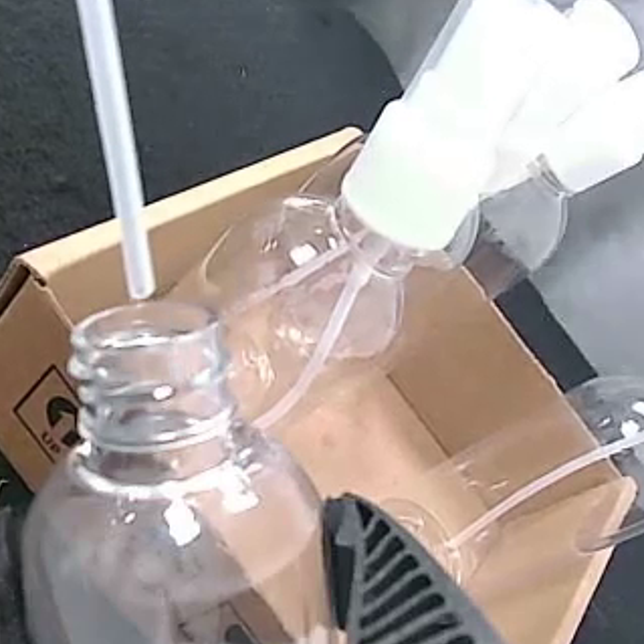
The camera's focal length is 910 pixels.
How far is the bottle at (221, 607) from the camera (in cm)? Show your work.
True span ≈ 3.9 cm
Edge pixels: (30, 628), (325, 596)
Apparent span = √((325 − 30)² + (628 − 596)²) = 297 px
Depth = focal length × true span ÷ apparent span = 910 × 3.9 ÷ 297 = 11.9 cm
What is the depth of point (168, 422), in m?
0.11
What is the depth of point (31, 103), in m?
0.30
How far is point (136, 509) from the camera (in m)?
0.12
